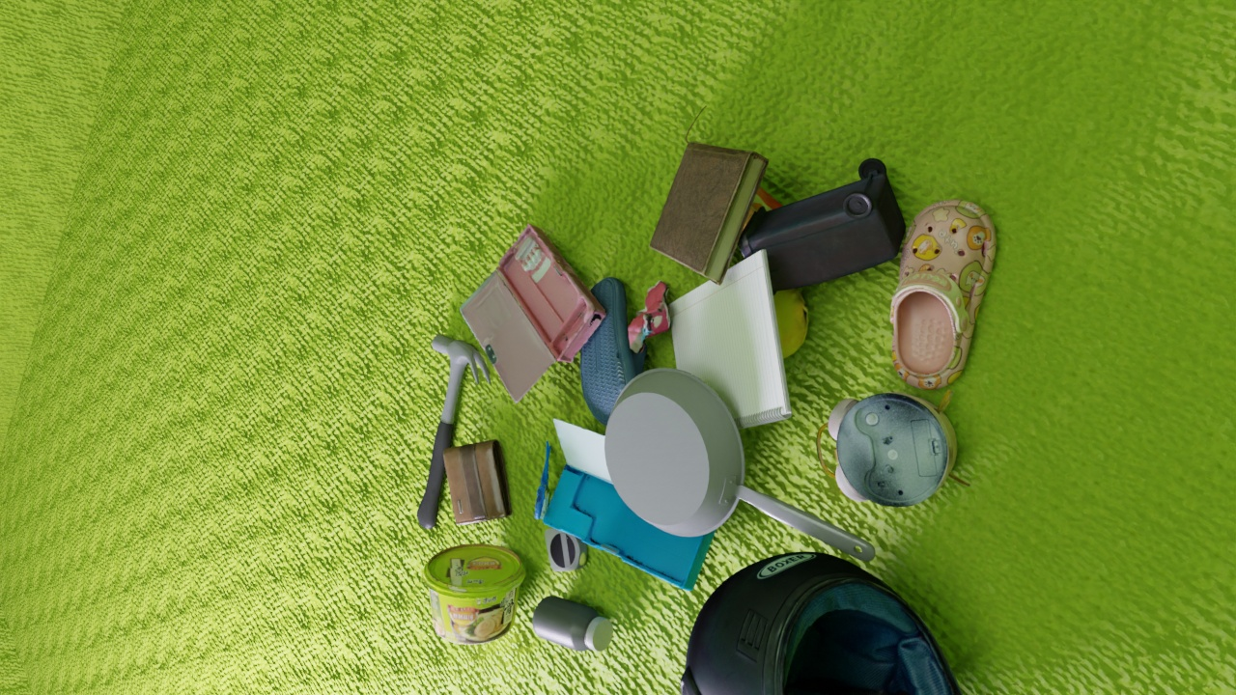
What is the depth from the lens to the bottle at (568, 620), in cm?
120.4
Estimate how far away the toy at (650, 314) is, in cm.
113.4
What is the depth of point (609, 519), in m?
1.111
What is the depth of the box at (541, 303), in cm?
124.3
